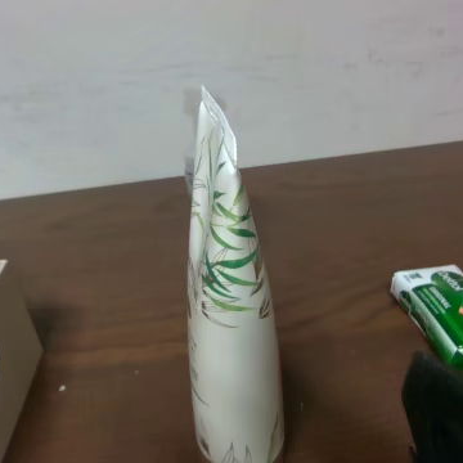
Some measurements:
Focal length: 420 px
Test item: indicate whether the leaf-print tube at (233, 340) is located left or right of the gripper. right
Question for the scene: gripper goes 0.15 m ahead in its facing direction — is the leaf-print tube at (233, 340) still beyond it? No
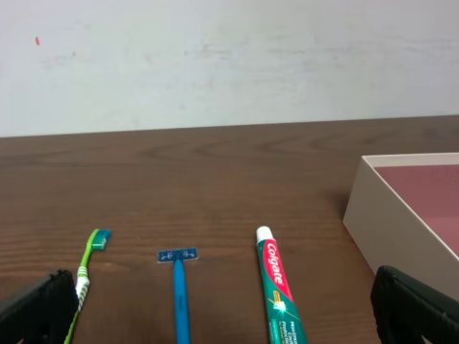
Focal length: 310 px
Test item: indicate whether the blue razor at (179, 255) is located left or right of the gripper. left
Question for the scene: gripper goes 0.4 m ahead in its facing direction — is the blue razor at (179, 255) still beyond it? No
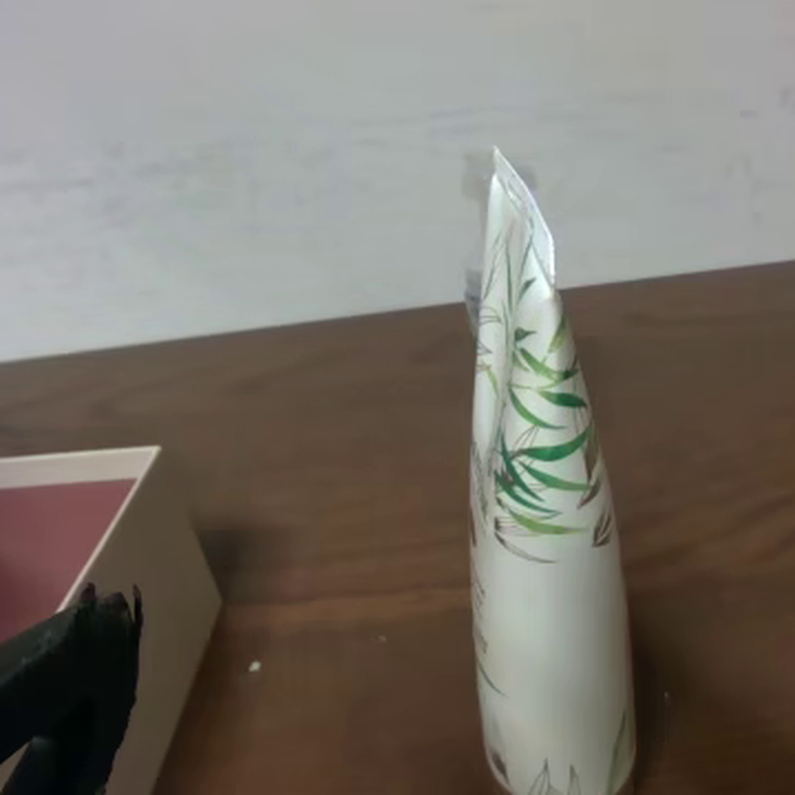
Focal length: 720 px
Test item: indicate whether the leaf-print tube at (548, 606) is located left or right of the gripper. right
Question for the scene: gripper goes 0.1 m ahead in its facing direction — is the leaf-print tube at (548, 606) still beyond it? No
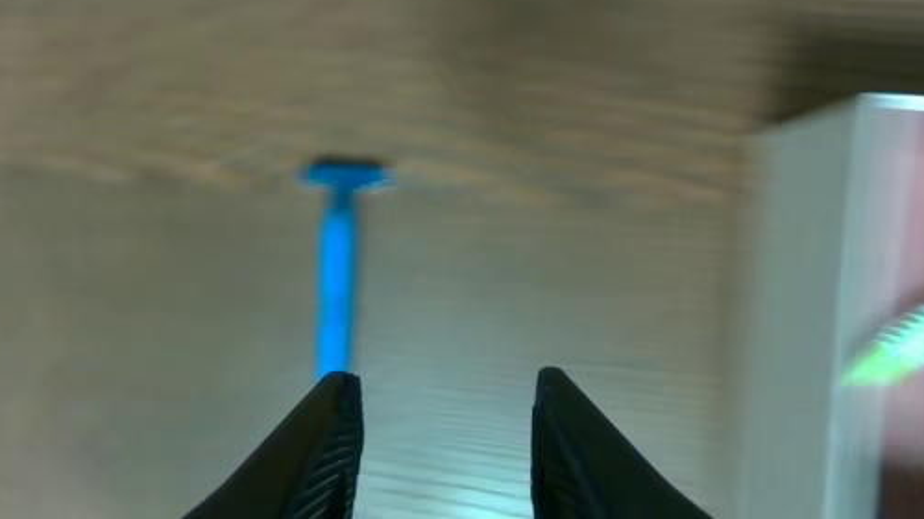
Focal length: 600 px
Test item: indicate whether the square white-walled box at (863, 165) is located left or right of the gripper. right
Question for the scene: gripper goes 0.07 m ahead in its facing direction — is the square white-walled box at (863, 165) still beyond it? Yes
